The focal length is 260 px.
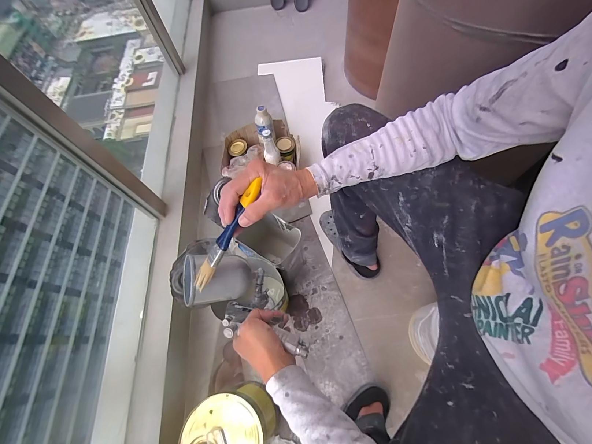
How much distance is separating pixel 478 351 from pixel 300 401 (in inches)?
10.47

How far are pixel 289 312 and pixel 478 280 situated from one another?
510mm

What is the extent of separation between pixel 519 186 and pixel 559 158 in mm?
639

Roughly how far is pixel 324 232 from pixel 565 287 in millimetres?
636

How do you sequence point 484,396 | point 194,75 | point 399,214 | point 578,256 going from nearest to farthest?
point 578,256 → point 484,396 → point 399,214 → point 194,75

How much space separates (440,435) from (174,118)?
45.05 inches

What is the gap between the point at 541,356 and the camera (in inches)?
9.31

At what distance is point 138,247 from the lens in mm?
735

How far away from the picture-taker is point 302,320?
74.5cm

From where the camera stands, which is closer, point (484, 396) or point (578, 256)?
point (578, 256)

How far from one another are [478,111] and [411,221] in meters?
0.192

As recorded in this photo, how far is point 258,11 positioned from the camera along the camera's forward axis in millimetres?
1364

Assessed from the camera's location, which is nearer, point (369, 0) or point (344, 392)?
point (344, 392)

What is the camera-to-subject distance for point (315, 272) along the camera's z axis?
809mm

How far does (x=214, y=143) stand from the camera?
41.04 inches

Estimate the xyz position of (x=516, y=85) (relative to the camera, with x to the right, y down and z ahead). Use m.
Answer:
(0.232, -0.144, 0.270)

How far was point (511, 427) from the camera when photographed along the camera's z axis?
1.020ft

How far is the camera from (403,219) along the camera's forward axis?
0.456 metres

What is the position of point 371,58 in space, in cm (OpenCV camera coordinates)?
(29.8, -65.0, 101.6)

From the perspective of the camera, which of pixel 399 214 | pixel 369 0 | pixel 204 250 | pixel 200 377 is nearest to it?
pixel 399 214

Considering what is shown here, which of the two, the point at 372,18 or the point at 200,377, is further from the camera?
the point at 372,18

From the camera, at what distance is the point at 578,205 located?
231 millimetres

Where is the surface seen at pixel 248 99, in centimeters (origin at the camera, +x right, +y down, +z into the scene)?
(-20.9, -54.6, 113.9)
